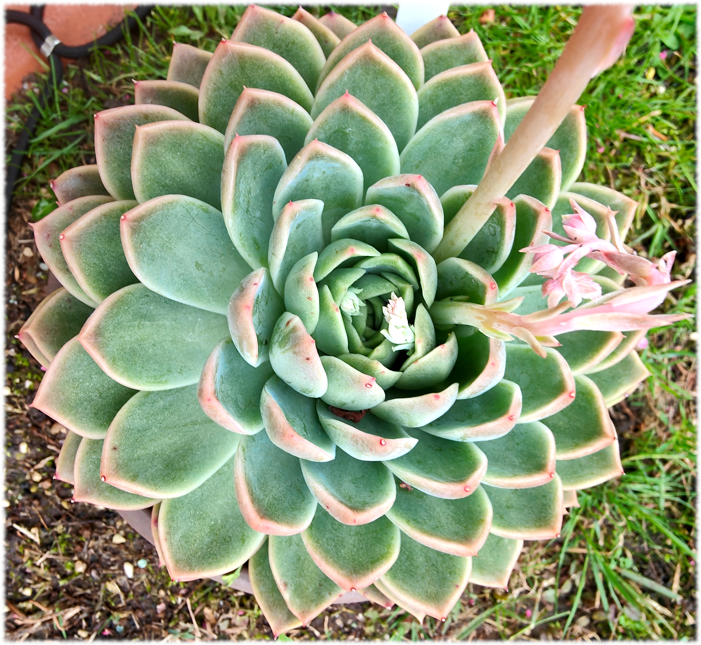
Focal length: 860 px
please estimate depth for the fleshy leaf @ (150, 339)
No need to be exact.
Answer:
42 cm
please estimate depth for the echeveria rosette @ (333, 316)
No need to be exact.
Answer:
40 cm
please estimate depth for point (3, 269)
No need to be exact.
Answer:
59 cm
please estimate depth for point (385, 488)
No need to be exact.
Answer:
41 cm
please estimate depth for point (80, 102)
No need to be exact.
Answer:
60 cm
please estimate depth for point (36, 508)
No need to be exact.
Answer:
58 cm
